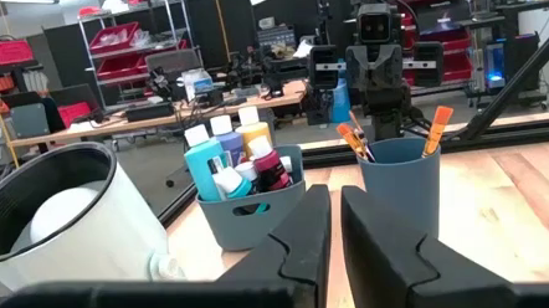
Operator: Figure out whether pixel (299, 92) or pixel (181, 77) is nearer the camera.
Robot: For pixel (181, 77) versus pixel (299, 92), closer to the camera is pixel (299, 92).
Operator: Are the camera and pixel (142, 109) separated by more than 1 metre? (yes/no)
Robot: Yes.
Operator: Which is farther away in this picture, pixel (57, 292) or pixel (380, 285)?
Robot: Ranking pixel (57, 292) and pixel (380, 285) by depth, the farther comes out as pixel (380, 285).
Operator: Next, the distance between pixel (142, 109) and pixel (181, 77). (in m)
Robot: The 3D distance between pixel (142, 109) and pixel (181, 77) comes to 0.38 metres.
